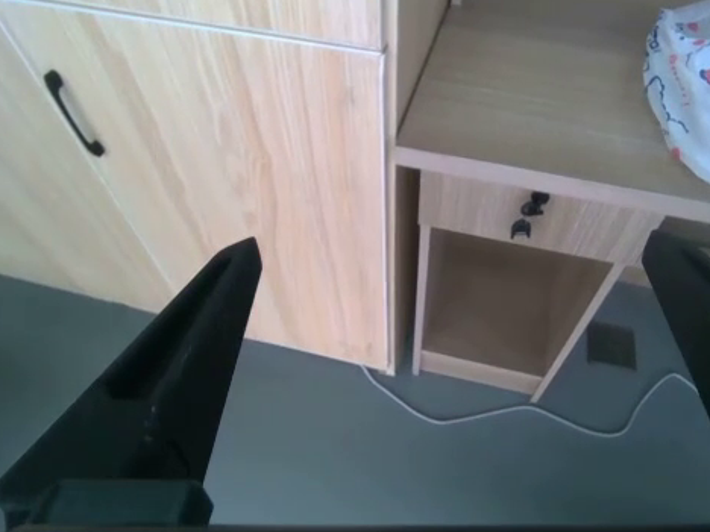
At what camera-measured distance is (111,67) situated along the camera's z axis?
582 mm

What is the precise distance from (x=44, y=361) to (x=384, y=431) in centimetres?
77.9

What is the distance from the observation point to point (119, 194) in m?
0.777

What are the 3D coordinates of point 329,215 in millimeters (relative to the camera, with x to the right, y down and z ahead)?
(-32, -65, 673)

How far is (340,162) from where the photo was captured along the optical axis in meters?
0.592

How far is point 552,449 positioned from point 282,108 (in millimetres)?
841

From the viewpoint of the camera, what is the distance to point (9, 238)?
1027 millimetres

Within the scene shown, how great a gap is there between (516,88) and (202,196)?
44.3 centimetres

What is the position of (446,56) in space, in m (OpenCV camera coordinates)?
(0.119, -0.270, 0.638)

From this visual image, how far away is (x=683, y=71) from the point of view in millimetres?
480

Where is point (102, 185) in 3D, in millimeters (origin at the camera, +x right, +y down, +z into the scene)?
(-370, -118, 773)

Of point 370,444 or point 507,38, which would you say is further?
point 370,444

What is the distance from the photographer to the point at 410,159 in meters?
0.552

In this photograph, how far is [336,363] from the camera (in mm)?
1118

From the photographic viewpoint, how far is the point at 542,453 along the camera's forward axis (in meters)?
0.971

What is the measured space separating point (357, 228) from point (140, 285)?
1.790 ft

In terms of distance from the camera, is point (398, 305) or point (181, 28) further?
point (398, 305)

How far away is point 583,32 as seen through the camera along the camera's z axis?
660 mm

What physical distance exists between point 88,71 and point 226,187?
0.197 metres

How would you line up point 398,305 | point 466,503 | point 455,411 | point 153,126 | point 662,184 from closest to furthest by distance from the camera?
point 662,184
point 153,126
point 398,305
point 466,503
point 455,411

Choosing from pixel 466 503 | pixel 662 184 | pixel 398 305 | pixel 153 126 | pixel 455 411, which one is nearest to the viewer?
pixel 662 184

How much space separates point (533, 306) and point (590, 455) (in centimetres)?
32.0

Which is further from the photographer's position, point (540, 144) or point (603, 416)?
point (603, 416)
